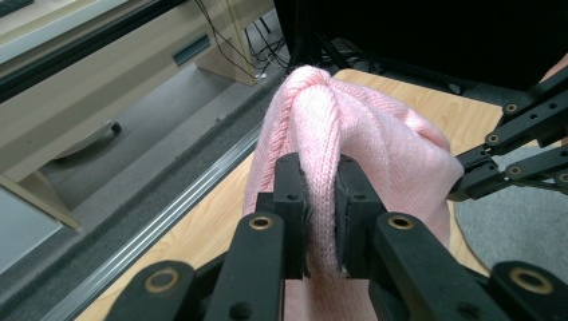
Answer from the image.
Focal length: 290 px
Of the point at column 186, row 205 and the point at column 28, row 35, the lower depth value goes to the point at column 28, row 35.
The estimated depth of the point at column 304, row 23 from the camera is 1.359 m.
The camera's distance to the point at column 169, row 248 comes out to 0.428 m.
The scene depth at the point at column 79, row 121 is 1.128 m.
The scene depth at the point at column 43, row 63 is 0.705 m.
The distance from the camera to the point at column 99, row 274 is 1.081 m.
